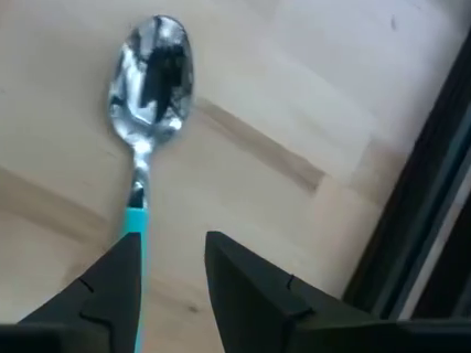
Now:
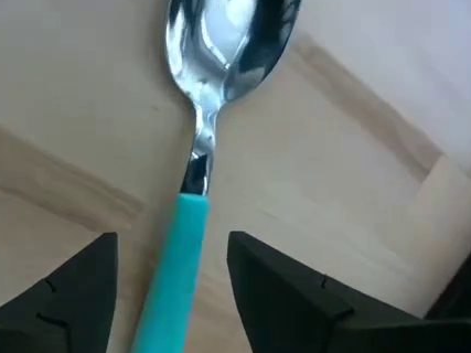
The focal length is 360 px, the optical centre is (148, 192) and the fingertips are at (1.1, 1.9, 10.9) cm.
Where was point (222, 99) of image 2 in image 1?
[151, 145]
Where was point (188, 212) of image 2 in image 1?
[134, 220]
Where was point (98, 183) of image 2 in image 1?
[70, 203]
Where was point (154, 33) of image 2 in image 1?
[102, 106]
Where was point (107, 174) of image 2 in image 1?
[75, 197]
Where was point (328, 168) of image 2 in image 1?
[236, 187]
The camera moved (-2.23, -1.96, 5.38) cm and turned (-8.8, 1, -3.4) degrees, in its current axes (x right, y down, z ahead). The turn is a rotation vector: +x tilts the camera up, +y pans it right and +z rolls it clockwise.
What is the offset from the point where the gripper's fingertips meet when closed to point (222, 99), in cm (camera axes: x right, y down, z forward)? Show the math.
In image 1: (151, 145)
Lens distortion: small
Corrected for the turn = (151, 145) rotated by (8.8, -1, 3.4) degrees = (149, 87)
Parallax in x = 149 − 222 = -73 px
Pixels from centre = 149 − 148 = 1 px
Depth = (focal length × move right − pixels from centre × move ahead) / parallax = (360 × (-2.23) − 1 × 5.38) / (-73) = (-802.8 − 5.38) / (-73) = -808.18 / (-73) = 11.1 cm
Right of the camera = (x − centre x) × depth / focal length = (222 − 148) × 11.1 / 360 = 2.3 cm
Down from the camera = (y − centre y) × depth / focal length = (99 − 192) × 11.1 / 360 = -2.9 cm
Offset = (right, down, depth) − fingertips = (2.3, -2.9, 11.1) − (1.1, 1.9, 10.9) = (1.2, -4.8, 0.2) cm
Between the fingers? no
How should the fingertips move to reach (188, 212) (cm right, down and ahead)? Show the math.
In image 1: (134, 220)
Lens distortion: small
Corrected for the turn = (134, 220) rotated by (8.8, -1, 3.4) degrees = (128, 164)
Parallax in x = 128 − 188 = -60 px
Pixels from centre = 128 − 148 = -20 px
Depth = (focal length × move right − pixels from centre × move ahead) / parallax = (360 × (-2.23) − (-20) × 5.38) / (-60) = (-802.8 − (-107.6)) / (-60) = -695.2 / (-60) = 11.6 cm
Right of the camera = (x − centre x) × depth / focal length = (188 − 148) × 11.6 / 360 = 1.3 cm
Down from the camera = (y − centre y) × depth / focal length = (212 − 192) × 11.6 / 360 = 0.6 cm
Offset = (right, down, depth) − fingertips = (1.3, 0.6, 11.6) − (1.1, 1.9, 10.9) = (0.2, -1.3, 0.7) cm
Between the fingers? maybe
